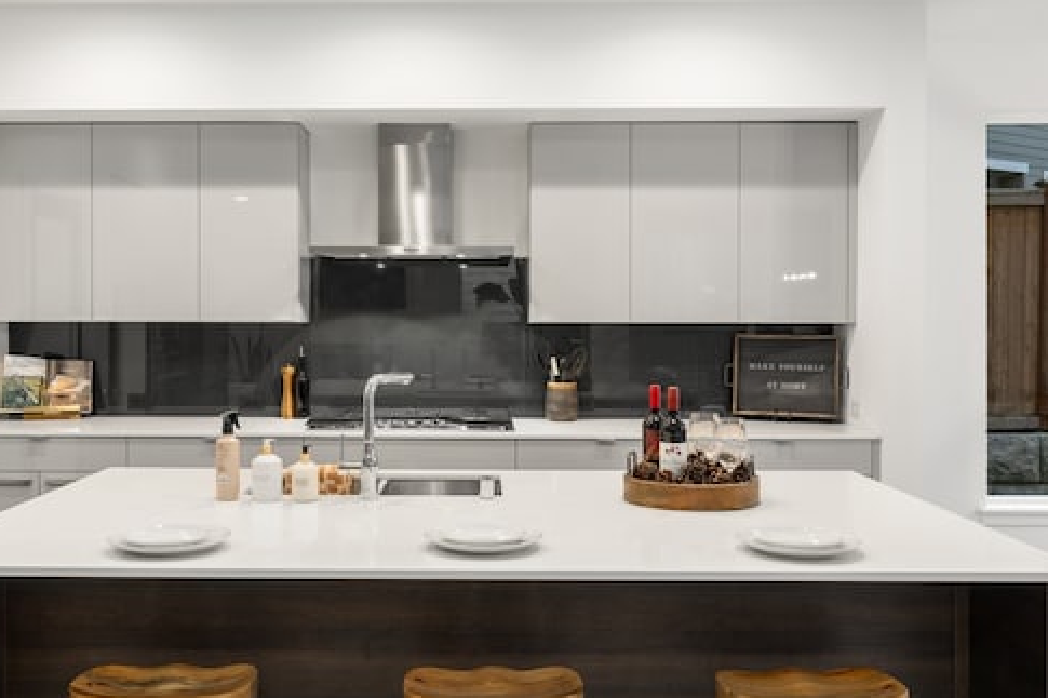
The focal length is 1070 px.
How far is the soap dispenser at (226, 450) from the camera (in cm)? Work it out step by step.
Opposite edges: (228, 410), (227, 501)
Real size ≈ 24.5 cm
Size in the image = sqrt((228 - 227)^2 + (501 - 410)^2) = 91 px
Distance = focal length * real size / size in the image = 1070 * 24.5 / 91 = 288.1 cm
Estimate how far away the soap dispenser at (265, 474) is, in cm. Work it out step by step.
Opposite edges: (268, 438), (266, 501)
Real size ≈ 16.8 cm
Size in the image = sqrt((268 - 266)^2 + (501 - 438)^2) = 63 px
Distance = focal length * real size / size in the image = 1070 * 16.8 / 63 = 285.3 cm
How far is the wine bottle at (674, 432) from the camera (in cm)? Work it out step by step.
Opposite edges: (673, 385), (672, 479)
Real size ≈ 25.0 cm
Size in the image = sqrt((673 - 672)^2 + (479 - 385)^2) = 94 px
Distance = focal length * real size / size in the image = 1070 * 25.0 / 94 = 284.6 cm
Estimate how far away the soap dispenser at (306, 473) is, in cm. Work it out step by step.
Opposite edges: (305, 445), (305, 501)
Real size ≈ 15.0 cm
Size in the image = 501 - 445 = 56 px
Distance = focal length * real size / size in the image = 1070 * 15.0 / 56 = 286.6 cm
